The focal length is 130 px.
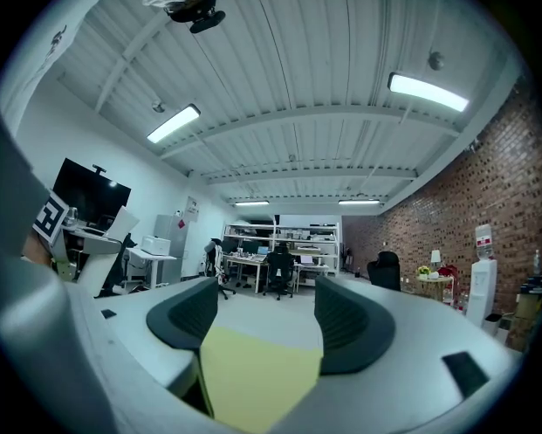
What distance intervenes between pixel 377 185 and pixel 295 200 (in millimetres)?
2371

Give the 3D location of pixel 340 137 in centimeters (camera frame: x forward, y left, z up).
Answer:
(180.5, -113.9, 128.1)

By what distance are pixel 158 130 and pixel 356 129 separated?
9.770 ft

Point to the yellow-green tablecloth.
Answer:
(252, 375)

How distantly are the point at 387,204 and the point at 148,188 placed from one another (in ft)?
19.898

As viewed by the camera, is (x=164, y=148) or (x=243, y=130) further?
(x=164, y=148)

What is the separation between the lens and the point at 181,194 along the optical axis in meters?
2.872

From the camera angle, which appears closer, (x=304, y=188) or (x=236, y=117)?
(x=236, y=117)

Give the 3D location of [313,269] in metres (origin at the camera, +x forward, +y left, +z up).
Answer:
(3.334, -1.146, -1.406)

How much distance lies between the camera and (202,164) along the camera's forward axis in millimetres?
2830

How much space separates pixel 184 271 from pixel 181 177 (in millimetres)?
2318

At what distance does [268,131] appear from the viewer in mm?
1895

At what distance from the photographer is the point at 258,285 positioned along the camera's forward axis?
9.357ft

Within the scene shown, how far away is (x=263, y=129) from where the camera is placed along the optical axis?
1.862 meters

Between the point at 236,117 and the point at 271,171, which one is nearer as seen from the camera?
the point at 236,117

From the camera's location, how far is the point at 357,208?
3.858 metres

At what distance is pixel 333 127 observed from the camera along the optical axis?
1.649 meters

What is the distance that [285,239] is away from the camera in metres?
3.791
